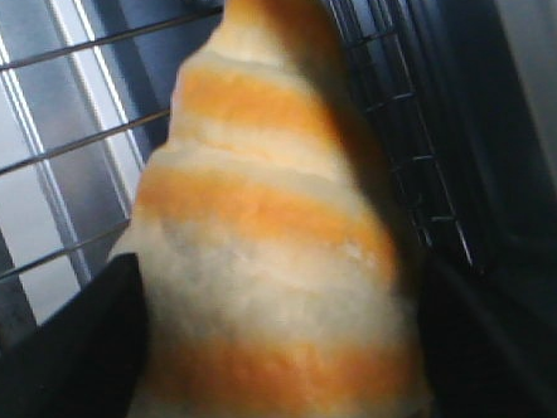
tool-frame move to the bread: 6 millimetres to the left, 21 millimetres up, 8 millimetres back
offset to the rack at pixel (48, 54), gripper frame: 77 millimetres to the left, 23 millimetres up, 97 millimetres forward
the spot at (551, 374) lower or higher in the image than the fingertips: lower
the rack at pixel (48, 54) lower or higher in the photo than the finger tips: higher
